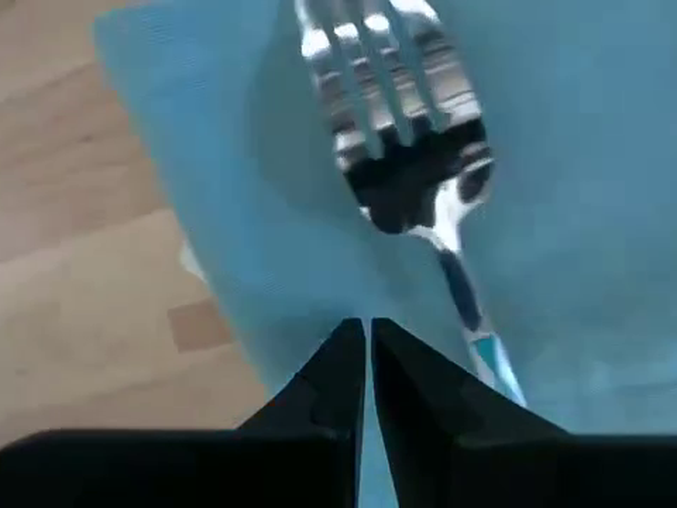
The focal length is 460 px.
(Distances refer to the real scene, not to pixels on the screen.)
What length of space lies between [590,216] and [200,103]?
101mm

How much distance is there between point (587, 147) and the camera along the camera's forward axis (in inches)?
4.14

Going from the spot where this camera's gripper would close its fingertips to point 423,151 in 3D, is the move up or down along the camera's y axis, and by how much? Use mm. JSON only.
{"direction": "up", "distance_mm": 42}

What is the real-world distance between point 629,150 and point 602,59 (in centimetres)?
2.0

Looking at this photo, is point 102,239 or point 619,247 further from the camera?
point 102,239

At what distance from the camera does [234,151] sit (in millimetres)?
121

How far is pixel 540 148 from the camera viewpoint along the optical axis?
10.7 cm

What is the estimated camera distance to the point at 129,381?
14.5 centimetres

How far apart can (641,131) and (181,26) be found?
0.366ft

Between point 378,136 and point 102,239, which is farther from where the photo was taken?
point 102,239

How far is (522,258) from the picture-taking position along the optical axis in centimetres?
11.3

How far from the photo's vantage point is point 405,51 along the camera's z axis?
9.5cm

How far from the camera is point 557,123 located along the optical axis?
0.345 feet

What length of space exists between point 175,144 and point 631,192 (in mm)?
113

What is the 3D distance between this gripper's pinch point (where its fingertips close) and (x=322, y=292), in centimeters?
2.1

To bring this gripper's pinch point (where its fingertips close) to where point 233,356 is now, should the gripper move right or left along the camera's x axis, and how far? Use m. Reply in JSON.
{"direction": "left", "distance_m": 0.036}

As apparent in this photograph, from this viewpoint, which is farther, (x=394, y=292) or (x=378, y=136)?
(x=394, y=292)

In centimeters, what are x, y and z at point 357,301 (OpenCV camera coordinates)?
(0.5, 1.3, 12.5)

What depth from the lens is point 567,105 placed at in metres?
0.104

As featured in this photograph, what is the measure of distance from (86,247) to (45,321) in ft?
0.104

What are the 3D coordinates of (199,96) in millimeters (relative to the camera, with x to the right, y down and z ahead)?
(-37, -42, 120)

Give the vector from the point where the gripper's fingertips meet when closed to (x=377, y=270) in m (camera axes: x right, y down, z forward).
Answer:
(0.006, -0.016, 0.013)

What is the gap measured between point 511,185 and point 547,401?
5.6cm

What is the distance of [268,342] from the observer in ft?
0.440

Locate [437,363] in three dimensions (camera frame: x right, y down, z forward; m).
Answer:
(0.017, 0.018, 0.077)
